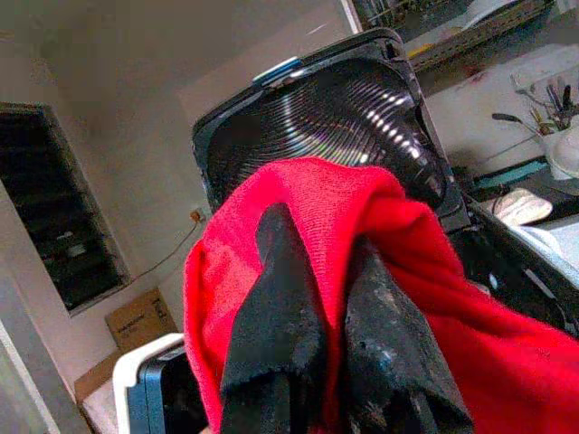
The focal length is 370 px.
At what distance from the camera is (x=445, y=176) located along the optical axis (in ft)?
2.076

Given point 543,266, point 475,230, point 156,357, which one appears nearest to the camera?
point 156,357

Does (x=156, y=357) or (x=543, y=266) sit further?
(x=543, y=266)

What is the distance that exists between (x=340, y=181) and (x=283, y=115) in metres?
0.618

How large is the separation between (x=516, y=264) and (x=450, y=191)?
0.572 feet

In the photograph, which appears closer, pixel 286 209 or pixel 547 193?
pixel 286 209

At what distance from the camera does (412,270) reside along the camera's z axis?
10.1cm

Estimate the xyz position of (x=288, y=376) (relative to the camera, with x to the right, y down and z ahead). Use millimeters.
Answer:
(0, 24, 54)

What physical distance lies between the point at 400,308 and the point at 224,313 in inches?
2.35

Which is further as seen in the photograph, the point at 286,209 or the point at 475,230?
the point at 475,230

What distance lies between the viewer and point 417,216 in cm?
9.2

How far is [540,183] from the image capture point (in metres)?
1.044

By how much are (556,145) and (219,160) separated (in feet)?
3.140

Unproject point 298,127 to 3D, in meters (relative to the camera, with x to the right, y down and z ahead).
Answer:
(0.016, -0.155, 0.671)

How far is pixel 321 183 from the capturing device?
0.084 m

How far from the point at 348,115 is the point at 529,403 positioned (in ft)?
1.989

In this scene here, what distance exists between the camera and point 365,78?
648mm

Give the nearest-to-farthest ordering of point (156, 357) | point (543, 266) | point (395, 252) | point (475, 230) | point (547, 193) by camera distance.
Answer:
point (395, 252) < point (156, 357) < point (543, 266) < point (475, 230) < point (547, 193)

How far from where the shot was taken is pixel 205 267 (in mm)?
122

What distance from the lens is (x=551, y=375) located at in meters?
0.090

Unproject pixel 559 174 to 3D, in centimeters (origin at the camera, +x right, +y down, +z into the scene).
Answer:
(72.8, -10.3, 97.8)

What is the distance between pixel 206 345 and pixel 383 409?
6.1cm

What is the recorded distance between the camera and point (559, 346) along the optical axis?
0.096m
